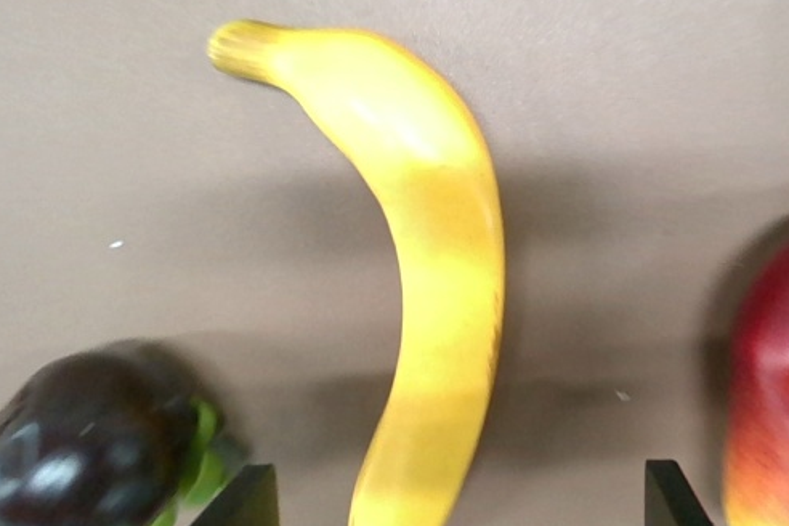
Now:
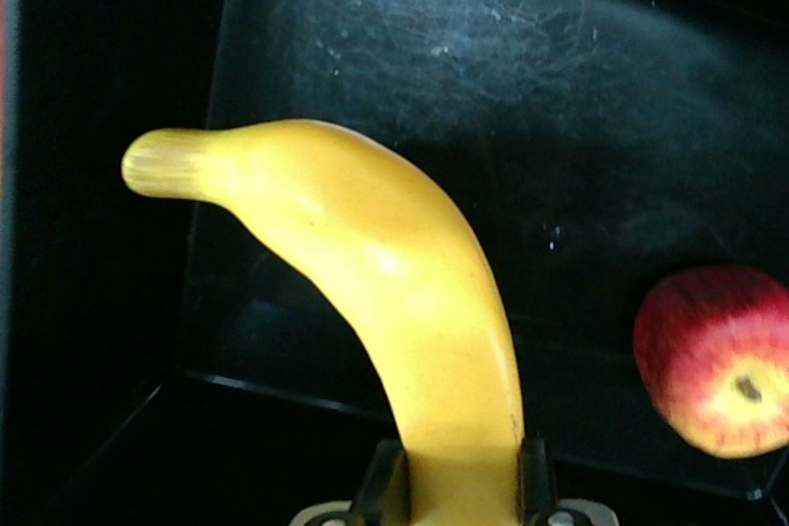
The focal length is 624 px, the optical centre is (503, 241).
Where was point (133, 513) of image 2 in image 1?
out of view
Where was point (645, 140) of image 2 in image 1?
out of view
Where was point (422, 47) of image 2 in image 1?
out of view
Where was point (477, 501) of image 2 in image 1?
out of view
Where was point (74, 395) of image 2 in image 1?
out of view
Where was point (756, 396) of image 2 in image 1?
out of view
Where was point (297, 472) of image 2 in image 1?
out of view
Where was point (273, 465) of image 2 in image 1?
out of view
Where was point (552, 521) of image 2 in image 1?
on the gripper
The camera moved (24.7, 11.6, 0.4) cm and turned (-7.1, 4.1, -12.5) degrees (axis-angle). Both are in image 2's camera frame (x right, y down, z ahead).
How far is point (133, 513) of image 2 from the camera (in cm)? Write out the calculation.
Match in image 1: out of view, so can't triangulate
Depth by eye ~ 21.7 cm
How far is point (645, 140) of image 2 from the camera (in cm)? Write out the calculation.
Match in image 1: out of view, so can't triangulate
Depth by eye ~ 25.5 cm
